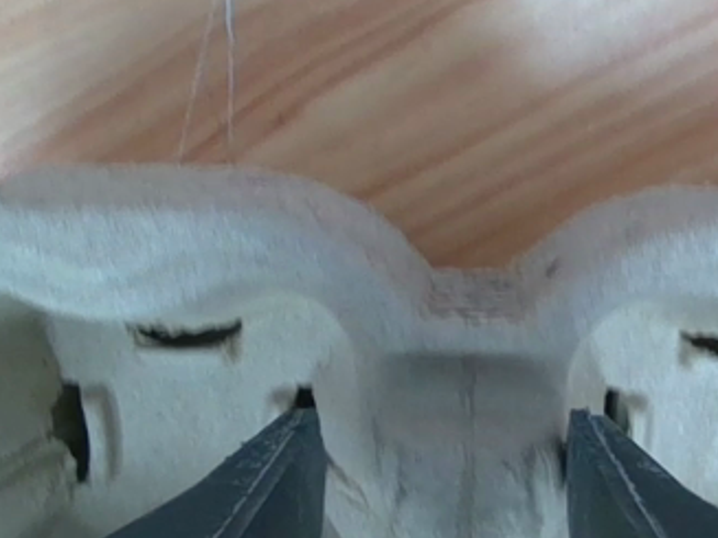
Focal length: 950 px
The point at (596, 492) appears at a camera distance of 4.4 in.
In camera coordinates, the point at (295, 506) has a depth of 4.9 in.
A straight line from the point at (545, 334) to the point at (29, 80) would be 5.0 in long.
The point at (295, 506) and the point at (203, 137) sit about 4.1 in from each other.
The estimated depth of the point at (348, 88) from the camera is 8.0 in.
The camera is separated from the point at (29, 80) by 8.1 in.
